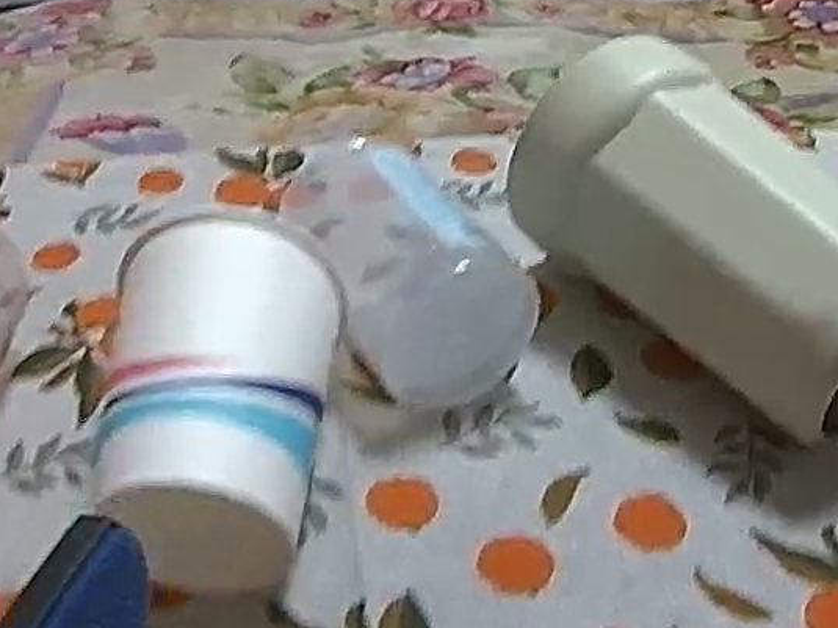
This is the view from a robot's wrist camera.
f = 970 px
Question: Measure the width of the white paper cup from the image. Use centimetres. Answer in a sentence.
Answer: A gripper closing on the white paper cup needs an opening of about 5.4 cm.

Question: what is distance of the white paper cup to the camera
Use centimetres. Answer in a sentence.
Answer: The white paper cup lies at roughly 23.8 cm from the camera.

